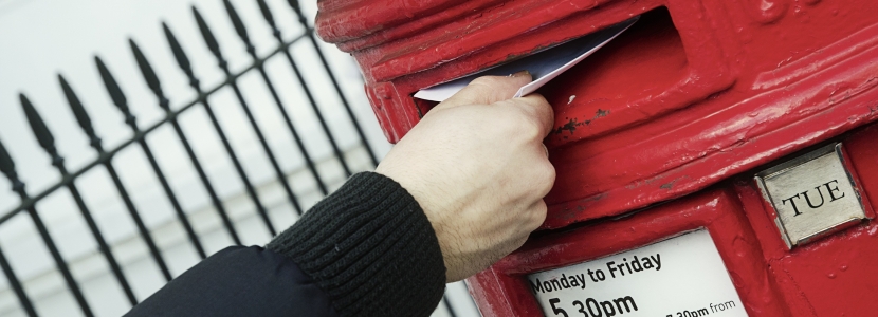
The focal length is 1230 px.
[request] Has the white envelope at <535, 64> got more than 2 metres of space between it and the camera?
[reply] no
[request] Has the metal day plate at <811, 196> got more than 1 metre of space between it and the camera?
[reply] no
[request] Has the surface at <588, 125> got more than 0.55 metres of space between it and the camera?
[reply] yes
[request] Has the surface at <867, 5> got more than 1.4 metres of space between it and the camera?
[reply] no
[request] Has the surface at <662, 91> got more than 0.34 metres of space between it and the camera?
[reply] yes
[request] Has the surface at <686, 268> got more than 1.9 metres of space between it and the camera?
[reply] no
